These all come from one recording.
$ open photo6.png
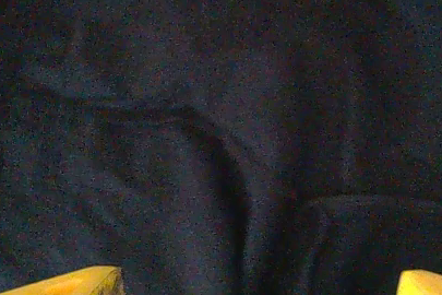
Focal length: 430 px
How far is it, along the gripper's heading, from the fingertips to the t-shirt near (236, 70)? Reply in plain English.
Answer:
About 162 mm.
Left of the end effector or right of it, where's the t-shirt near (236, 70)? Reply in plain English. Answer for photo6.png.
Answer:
Hmm, left.
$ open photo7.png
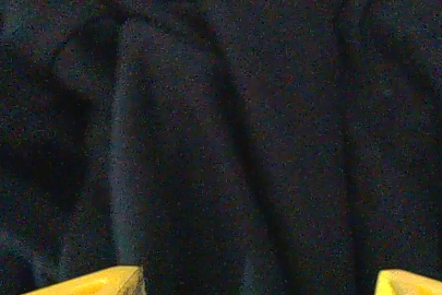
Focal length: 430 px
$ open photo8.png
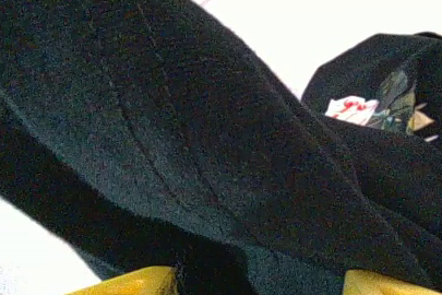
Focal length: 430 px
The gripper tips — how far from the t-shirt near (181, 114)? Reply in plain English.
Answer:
That's about 47 mm.
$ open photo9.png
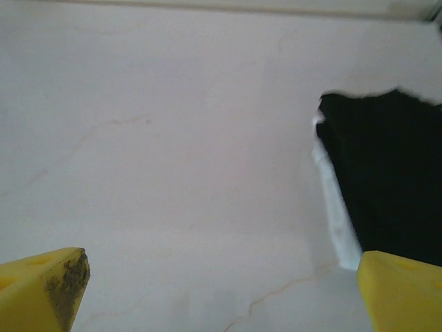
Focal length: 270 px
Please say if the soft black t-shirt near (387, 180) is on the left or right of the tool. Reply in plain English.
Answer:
right
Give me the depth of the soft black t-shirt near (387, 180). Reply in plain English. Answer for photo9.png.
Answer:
It's roughly 232 mm from the lens.
